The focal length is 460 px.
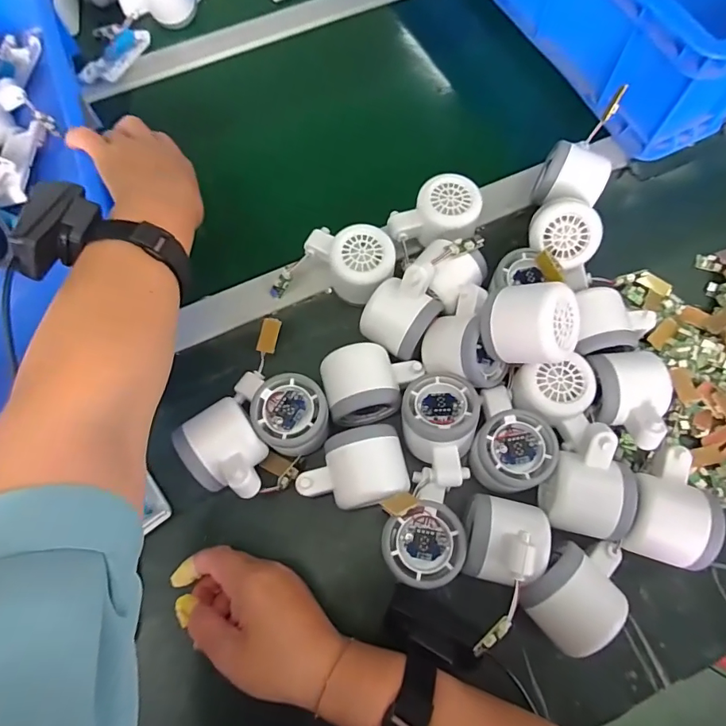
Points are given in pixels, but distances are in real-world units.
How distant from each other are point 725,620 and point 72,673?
1.394 ft

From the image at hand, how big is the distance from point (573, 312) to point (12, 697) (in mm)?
361

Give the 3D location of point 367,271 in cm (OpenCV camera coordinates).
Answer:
(0.4, -7.8, 39.5)

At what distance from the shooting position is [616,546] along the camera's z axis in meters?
0.328

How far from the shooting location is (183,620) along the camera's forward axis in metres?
0.311

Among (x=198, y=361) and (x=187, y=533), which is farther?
(x=198, y=361)

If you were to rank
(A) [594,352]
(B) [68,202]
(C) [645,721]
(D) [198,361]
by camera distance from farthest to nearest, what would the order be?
(C) [645,721], (D) [198,361], (A) [594,352], (B) [68,202]

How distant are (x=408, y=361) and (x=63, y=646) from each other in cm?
28.5

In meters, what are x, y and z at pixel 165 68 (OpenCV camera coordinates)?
(-0.235, -0.349, 0.563)

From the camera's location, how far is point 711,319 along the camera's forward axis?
0.413 metres

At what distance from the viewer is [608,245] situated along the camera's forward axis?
46.9 centimetres

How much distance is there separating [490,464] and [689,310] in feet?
0.865

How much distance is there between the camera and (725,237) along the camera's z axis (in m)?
0.450

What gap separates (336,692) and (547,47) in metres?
0.664

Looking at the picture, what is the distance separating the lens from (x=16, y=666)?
6.20 inches

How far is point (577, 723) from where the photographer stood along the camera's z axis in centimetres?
31.3

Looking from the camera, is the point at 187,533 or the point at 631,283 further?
the point at 631,283

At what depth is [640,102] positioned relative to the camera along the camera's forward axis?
45.7 cm

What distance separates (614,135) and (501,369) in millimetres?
307

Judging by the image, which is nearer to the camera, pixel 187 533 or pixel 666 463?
pixel 666 463

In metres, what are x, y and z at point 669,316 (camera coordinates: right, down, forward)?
(0.276, -0.041, 0.409)

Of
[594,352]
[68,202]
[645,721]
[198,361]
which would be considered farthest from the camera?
[645,721]

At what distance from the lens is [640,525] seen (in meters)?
0.314
